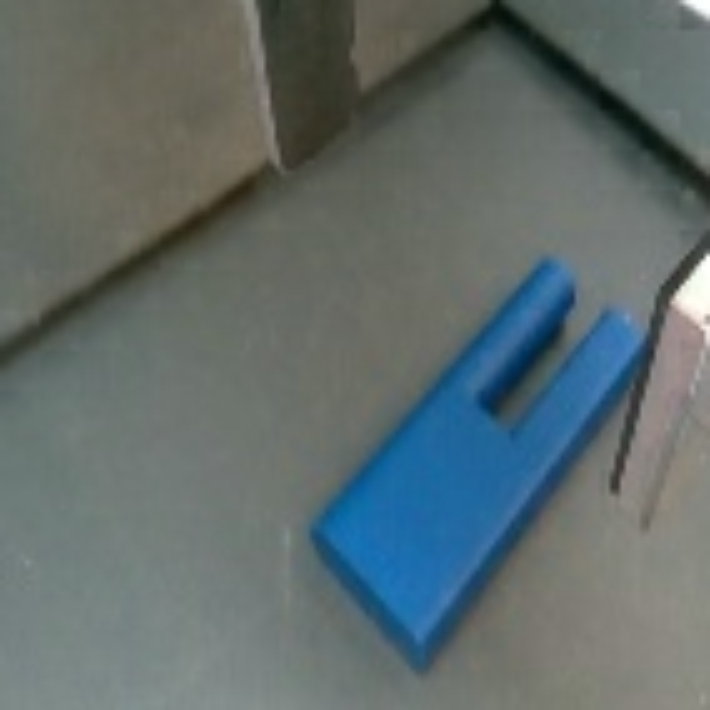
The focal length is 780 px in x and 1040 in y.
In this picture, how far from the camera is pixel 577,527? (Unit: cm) 21.0
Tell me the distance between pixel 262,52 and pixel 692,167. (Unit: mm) 182
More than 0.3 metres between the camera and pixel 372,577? nope
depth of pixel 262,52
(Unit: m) 0.151
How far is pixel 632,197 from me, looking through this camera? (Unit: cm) 27.3
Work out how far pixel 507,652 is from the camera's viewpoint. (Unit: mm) 193
